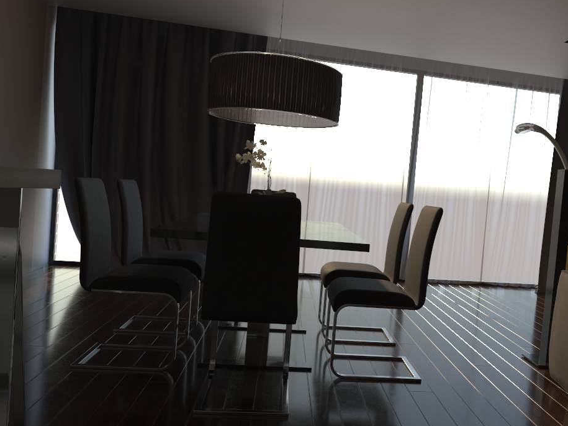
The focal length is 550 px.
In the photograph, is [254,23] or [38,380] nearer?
[38,380]

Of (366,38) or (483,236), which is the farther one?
(483,236)

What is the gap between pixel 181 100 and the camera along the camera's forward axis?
19.2 feet

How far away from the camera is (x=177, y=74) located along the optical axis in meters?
5.76

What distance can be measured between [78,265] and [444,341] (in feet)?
13.1

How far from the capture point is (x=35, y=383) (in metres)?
2.70

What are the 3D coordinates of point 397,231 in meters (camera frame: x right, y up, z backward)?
(0.78, -0.13, -3.69)

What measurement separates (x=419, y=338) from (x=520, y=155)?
3558mm

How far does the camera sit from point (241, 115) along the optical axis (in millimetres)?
3451

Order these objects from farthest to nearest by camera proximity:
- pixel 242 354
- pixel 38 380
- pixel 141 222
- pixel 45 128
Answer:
pixel 45 128, pixel 141 222, pixel 242 354, pixel 38 380

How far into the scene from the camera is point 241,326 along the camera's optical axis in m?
3.85

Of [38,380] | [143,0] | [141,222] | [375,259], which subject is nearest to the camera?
[38,380]

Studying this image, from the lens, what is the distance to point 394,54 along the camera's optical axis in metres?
5.69

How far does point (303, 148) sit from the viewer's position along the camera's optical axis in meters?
6.12

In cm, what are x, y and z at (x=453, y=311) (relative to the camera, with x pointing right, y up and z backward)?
(154, -90, -483)

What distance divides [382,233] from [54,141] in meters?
3.60

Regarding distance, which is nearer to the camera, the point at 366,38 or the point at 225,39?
the point at 366,38

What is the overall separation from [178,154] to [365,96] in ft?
7.11

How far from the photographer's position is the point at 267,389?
273 centimetres

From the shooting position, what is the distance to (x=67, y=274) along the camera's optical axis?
5522 mm

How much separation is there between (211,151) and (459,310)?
304cm

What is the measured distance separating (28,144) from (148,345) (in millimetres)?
2792

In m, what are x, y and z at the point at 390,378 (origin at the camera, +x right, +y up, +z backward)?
(0.58, -0.90, -2.93)
